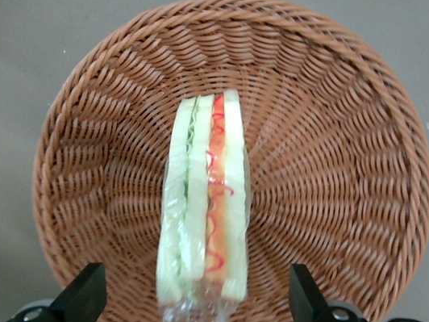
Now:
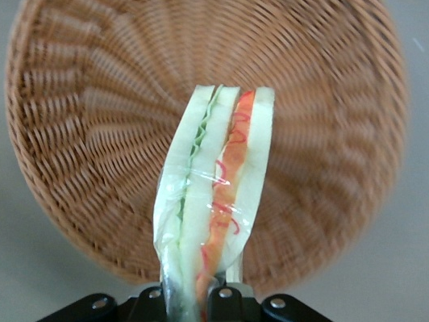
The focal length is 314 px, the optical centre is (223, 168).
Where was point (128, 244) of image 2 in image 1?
[148, 320]
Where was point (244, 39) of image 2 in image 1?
[271, 118]
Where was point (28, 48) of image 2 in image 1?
[61, 125]
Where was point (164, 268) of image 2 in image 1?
moved
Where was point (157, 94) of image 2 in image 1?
hidden
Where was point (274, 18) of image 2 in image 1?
[300, 99]
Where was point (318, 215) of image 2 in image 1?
[344, 286]
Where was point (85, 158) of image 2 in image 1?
[103, 229]
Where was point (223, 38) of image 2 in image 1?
[251, 115]
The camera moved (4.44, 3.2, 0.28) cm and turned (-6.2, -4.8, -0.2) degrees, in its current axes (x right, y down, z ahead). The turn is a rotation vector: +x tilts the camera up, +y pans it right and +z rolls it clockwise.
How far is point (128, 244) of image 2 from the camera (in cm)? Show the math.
In image 1: (148, 320)
Lens distortion: small
Corrected for the turn = (148, 320) rotated by (6.2, 4.8, 0.2) degrees = (178, 278)
Parallax in x = 178 - 128 = 50 px
Pixels from centre = 178 - 223 = -45 px
Depth = (focal length * move right - pixels from centre * move ahead) / parallax = (314 * 4.44 - (-45) * 0.28) / 50 = (1394.16 - (-12.6)) / 50 = 1406.76 / 50 = 28.1 cm
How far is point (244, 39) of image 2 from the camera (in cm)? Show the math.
In image 1: (271, 118)
Lens distortion: small
Corrected for the turn = (271, 118) rotated by (6.2, 4.8, 0.2) degrees = (300, 81)
Parallax in x = 300 - 244 = 56 px
Pixels from centre = 300 - 223 = 77 px
Depth = (focal length * move right - pixels from centre * move ahead) / parallax = (314 * 4.44 - 77 * 0.28) / 56 = (1394.16 - 21.56) / 56 = 1372.6 / 56 = 24.5 cm
